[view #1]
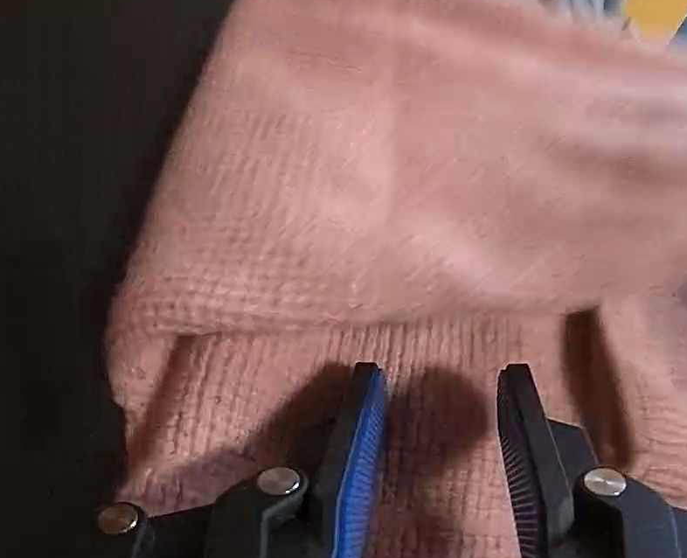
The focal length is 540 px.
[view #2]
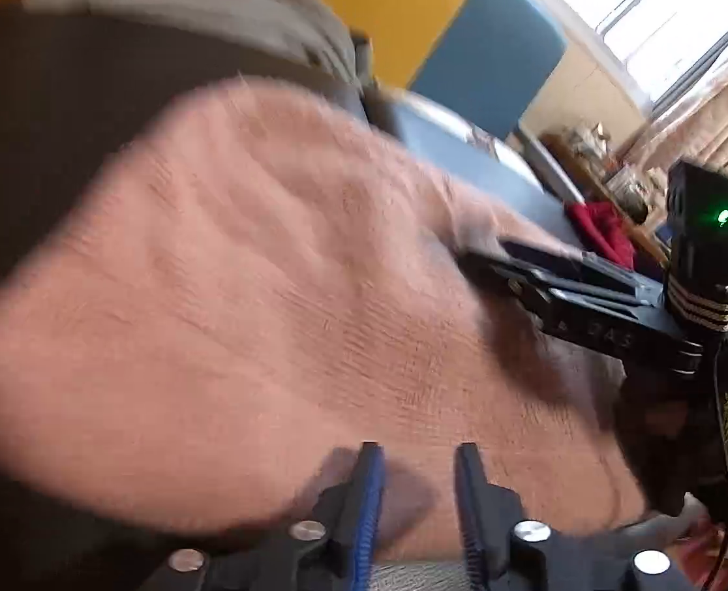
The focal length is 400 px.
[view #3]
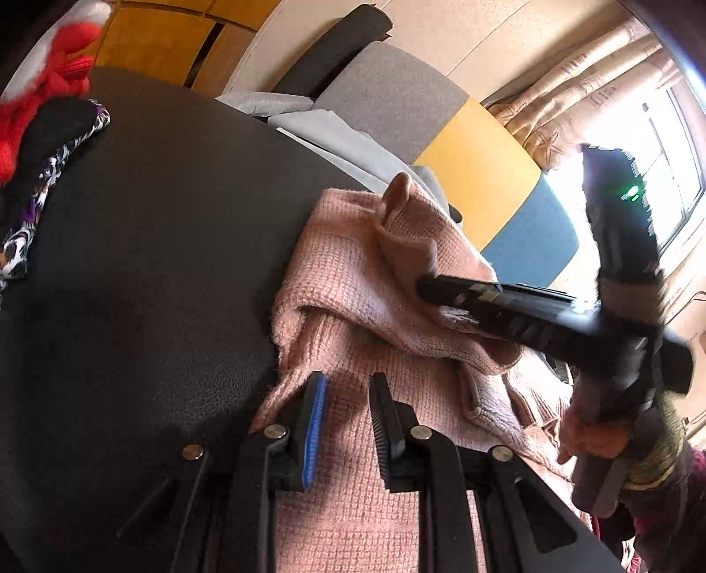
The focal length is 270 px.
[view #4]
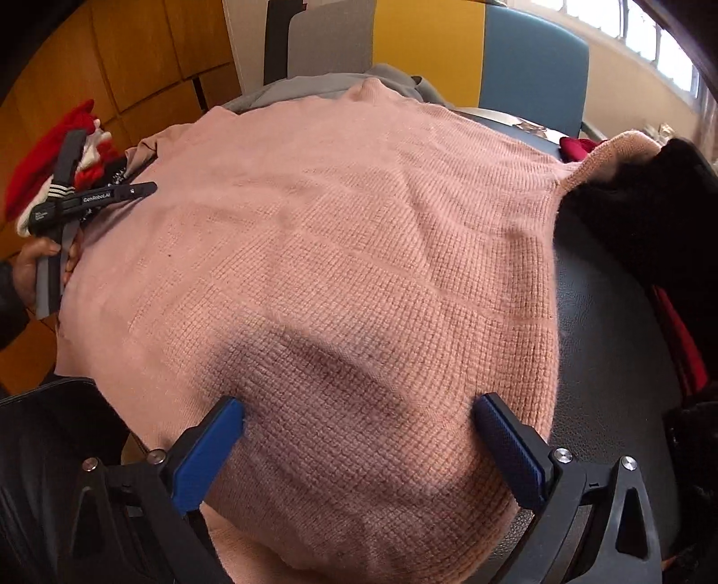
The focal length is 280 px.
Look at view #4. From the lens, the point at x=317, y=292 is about 136 millimeters away.
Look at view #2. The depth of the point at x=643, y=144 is 1421 millimeters.
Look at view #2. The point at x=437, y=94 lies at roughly 964 millimeters from the camera.
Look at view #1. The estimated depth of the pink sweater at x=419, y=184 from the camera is 152 millimeters.
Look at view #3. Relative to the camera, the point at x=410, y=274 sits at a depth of 163 millimeters.
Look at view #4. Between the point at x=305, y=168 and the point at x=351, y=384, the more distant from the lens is the point at x=305, y=168.
